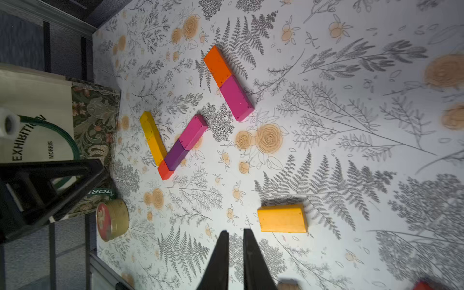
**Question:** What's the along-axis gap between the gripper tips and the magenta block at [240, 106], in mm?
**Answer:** About 176 millimetres.

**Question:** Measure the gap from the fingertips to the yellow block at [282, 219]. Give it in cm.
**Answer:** My estimate: 13.8 centimetres.

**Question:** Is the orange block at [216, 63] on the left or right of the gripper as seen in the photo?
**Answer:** I'd say left.

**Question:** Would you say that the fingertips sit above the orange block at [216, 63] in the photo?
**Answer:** No.

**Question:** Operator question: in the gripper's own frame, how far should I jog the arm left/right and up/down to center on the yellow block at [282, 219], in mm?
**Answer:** It's 62 millimetres right and 86 millimetres down.

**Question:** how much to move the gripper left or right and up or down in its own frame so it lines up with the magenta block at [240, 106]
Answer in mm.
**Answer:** Shift 8 millimetres right and 30 millimetres up.

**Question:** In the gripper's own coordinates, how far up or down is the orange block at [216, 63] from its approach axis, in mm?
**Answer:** Go 81 millimetres up.

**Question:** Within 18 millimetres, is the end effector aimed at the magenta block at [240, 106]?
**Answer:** no

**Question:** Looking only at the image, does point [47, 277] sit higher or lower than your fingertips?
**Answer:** In the image, point [47, 277] appears lower than the fingertips.

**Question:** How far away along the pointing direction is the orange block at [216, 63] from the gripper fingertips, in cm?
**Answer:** 22.7 centimetres from the fingertips.

